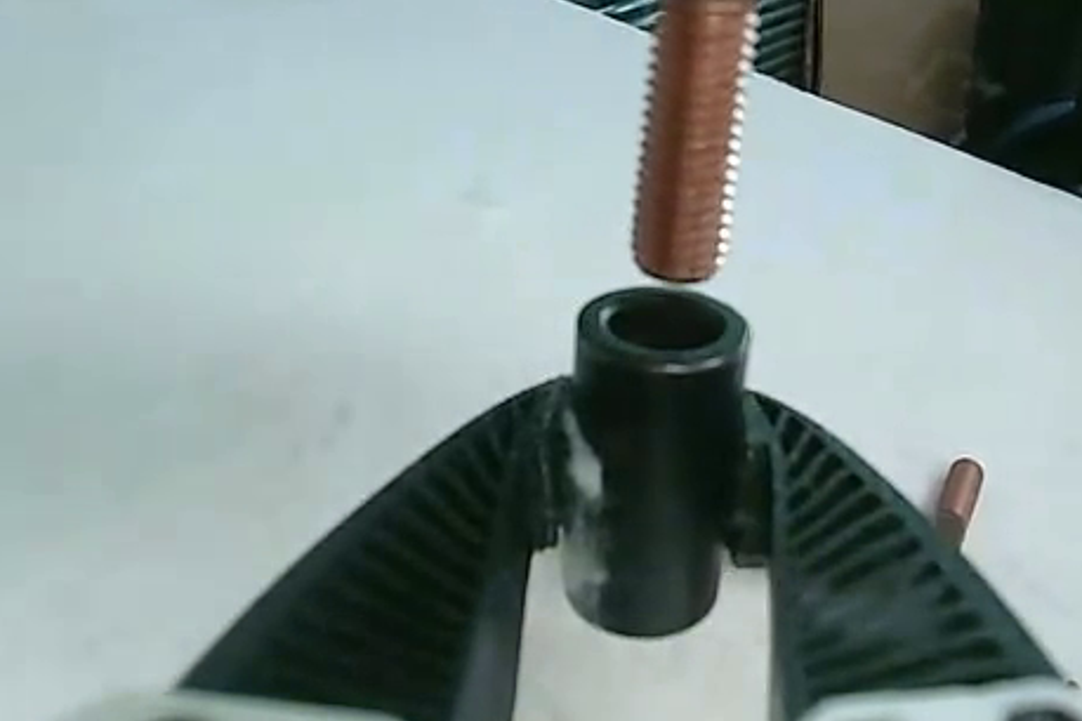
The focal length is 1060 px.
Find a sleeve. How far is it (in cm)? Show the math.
Location: (658, 503)
Edge pixels: (566, 457), (742, 468)
Span in pixels = sqrt((742 - 566)**2 + (468 - 457)**2) = 176 px
Actual span ~ 2.0 cm
Depth = focal length * actual span / span in pixels = 1060 * 2.0 / 176 = 12.0 cm
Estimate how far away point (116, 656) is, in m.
0.238
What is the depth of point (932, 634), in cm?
8.9
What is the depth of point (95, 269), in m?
0.361
